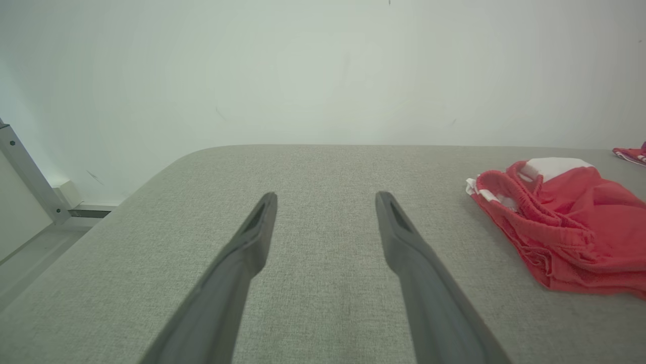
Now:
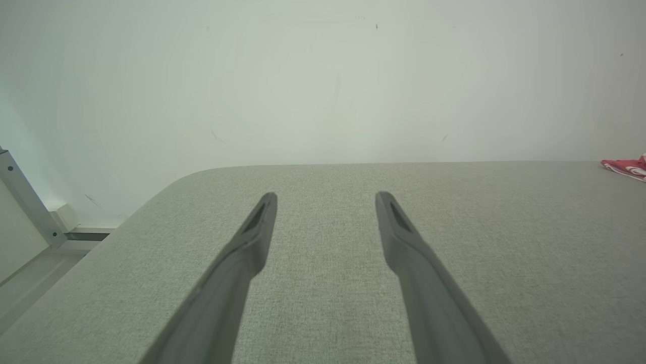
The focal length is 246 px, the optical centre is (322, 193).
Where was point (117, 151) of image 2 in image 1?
[120, 127]
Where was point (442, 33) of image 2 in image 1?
[458, 11]
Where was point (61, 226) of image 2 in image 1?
[65, 202]
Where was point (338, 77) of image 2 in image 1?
[348, 55]
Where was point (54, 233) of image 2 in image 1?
[58, 210]
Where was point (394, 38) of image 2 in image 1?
[408, 15]
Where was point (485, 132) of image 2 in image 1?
[495, 117]
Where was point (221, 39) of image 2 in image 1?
[228, 11]
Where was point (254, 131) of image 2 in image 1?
[260, 109]
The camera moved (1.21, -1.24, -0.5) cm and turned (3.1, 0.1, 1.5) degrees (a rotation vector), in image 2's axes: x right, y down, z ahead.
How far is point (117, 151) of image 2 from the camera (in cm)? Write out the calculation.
Match in image 1: (120, 127)
Lens distortion: too large to triangulate
Depth ~ 66.1 cm
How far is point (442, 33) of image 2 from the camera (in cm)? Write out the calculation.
Match in image 1: (458, 11)
Lens distortion: too large to triangulate
Depth ~ 52.8 cm
